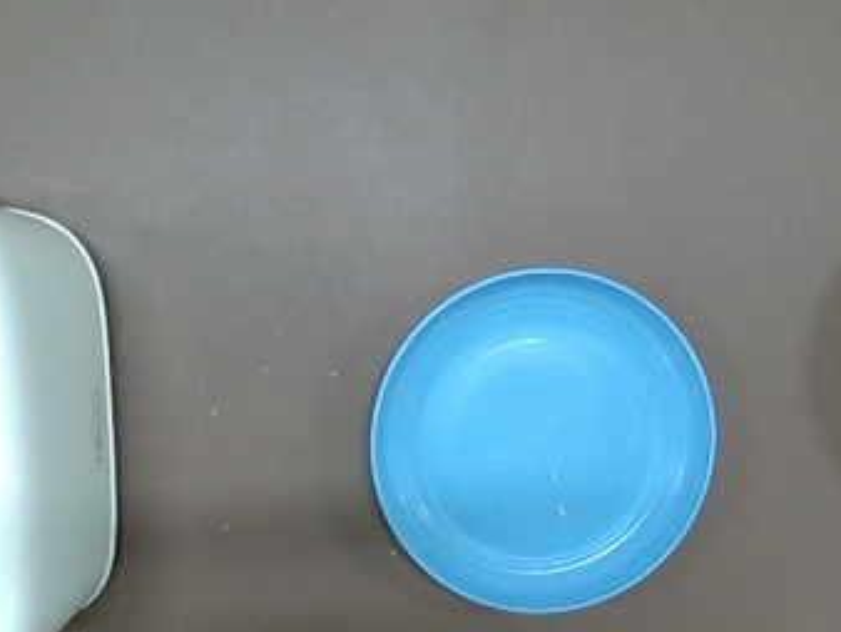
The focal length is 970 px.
Operator: Tell me if the blue plate is wider than 0.4 m. Return a boolean.
Robot: False
Operator: Please tell me the depth of the blue plate as seen from the camera. Report lengths in m.
Robot: 0.563
